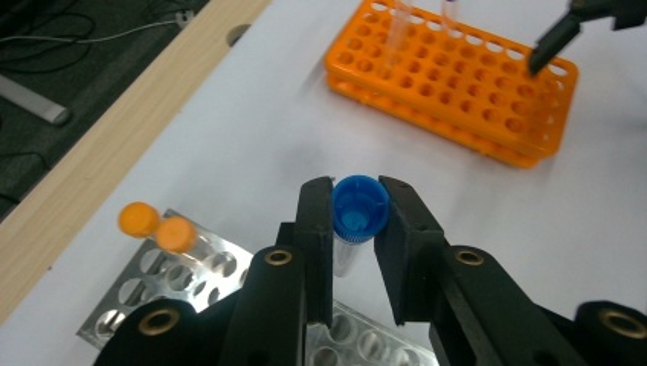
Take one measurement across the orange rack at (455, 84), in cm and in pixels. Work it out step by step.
Actual size ≈ 24.0 cm
Opposite edges: (336, 40), (565, 122)
Size in pixels = √((565 − 336)² + (122 − 40)²) = 243 px
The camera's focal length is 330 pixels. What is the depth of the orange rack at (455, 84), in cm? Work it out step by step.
Distance from the camera = focal length × actual size ÷ size in pixels = 330 × 24.0 ÷ 243 = 32.6 cm
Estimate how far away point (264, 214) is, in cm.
32.8
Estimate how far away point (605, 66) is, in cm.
39.9
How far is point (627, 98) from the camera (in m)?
0.380
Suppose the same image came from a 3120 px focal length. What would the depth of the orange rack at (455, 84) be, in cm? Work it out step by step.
Distance from the camera = focal length × actual size ÷ size in pixels = 3120 × 24.0 ÷ 243 = 308.1 cm
